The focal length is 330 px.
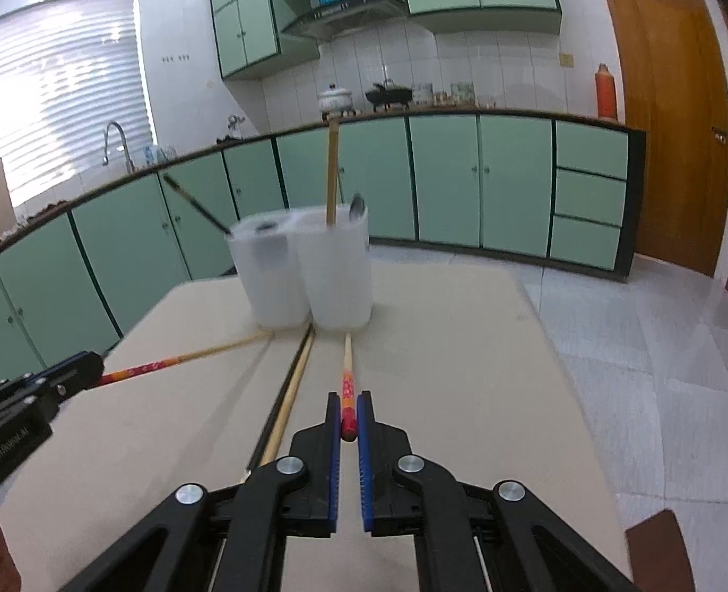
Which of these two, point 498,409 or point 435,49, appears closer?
point 498,409

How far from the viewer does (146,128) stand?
1.566 meters

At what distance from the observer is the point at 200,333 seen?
38.4 cm

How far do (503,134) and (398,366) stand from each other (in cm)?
142.0

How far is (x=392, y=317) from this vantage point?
368 mm

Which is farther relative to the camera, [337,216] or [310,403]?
[337,216]

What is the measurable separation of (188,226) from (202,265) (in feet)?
0.775

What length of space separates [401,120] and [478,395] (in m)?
1.585

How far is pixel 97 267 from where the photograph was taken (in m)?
1.104

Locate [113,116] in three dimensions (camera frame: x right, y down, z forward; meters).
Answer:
(-1.517, -1.159, 1.332)

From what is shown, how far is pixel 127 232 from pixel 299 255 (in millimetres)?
1381

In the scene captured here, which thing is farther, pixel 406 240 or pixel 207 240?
pixel 406 240

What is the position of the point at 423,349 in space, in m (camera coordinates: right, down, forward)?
(0.058, 0.051, 0.311)

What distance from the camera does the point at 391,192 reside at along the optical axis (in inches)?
68.60

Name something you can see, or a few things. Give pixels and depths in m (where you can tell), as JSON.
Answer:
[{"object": "worktop", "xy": [454, 360], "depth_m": 0.291}, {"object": "pale wooden chopstick", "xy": [348, 381]}, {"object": "tan chopstick", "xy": [289, 402], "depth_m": 0.263}]

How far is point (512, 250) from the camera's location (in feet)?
5.070

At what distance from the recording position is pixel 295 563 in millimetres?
143

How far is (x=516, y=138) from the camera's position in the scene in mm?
1258
